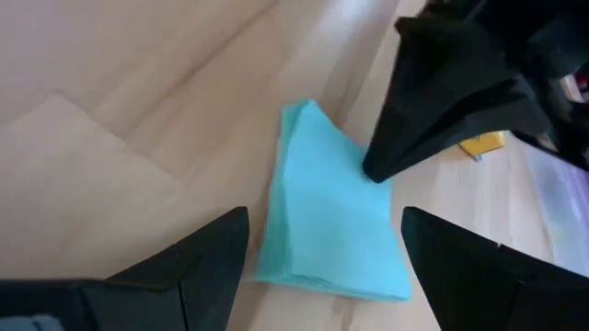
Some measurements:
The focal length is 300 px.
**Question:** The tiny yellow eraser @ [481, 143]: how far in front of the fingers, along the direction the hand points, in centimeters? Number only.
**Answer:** 15.8

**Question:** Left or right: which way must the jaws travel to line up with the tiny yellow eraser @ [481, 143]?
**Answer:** right

